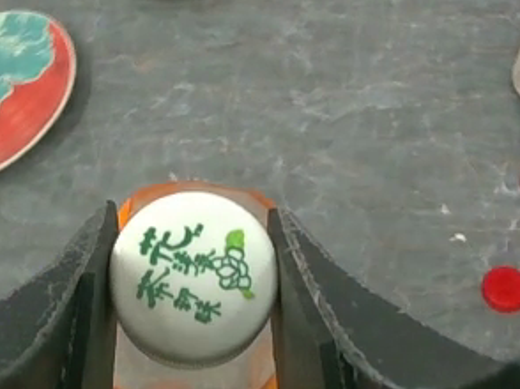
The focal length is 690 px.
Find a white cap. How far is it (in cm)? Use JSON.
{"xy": [195, 282], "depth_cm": 11.6}
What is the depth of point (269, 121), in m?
0.635
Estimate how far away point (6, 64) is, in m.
0.761
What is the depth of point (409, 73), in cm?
61.9
